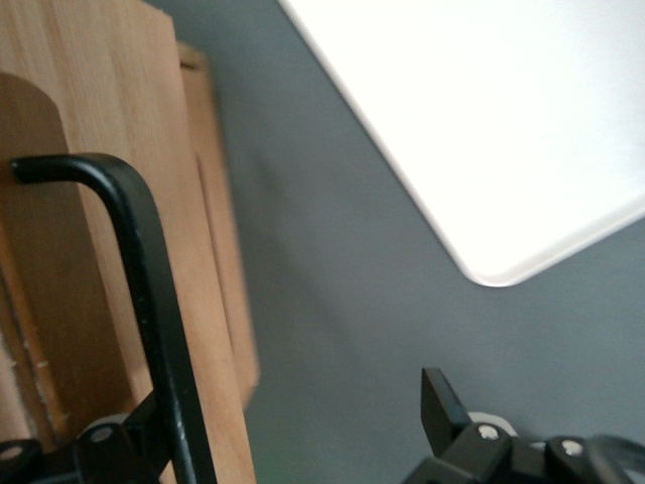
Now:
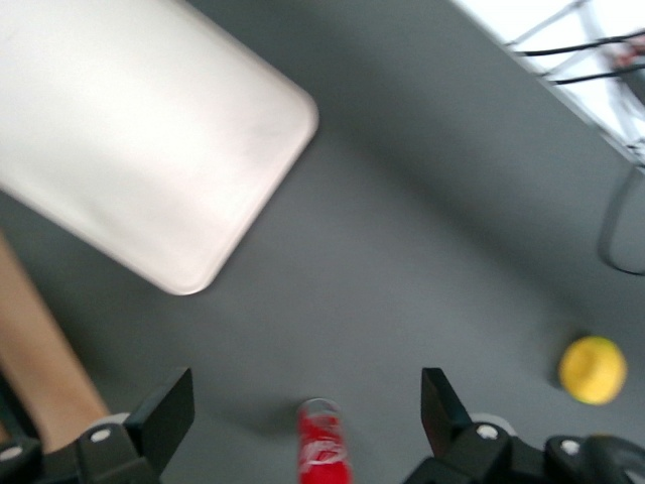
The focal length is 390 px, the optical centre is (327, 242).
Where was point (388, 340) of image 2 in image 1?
out of view
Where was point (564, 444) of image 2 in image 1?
on the gripper
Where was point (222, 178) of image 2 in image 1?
[596, 164]
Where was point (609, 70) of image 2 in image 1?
out of view
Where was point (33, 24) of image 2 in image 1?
out of view
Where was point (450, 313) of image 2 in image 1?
out of view
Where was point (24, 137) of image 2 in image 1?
[383, 29]
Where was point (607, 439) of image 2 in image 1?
on the gripper
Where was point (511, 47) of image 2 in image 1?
out of view
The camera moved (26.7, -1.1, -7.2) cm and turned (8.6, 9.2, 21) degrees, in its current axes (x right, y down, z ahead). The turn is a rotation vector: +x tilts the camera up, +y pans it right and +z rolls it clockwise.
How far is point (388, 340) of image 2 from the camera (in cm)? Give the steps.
In image 1: out of view, so can't triangulate
Depth by eye ≈ 49.2 cm
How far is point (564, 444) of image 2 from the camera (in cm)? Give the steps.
In image 1: it moves with the camera, so can't triangulate
Depth by eye ≈ 9.0 cm
